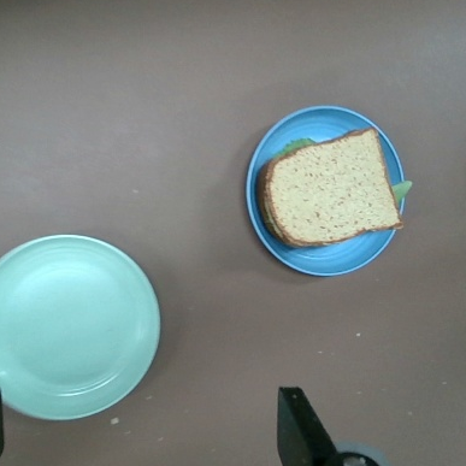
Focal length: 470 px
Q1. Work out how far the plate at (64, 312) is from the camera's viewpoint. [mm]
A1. Approx. 513 millimetres.

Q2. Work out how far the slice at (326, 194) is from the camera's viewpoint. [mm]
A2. Approx. 501 millimetres.

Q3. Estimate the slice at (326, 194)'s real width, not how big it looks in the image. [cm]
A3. Approx. 14.5 centimetres.

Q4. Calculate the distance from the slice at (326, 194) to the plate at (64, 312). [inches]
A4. Approx. 12.3 inches.

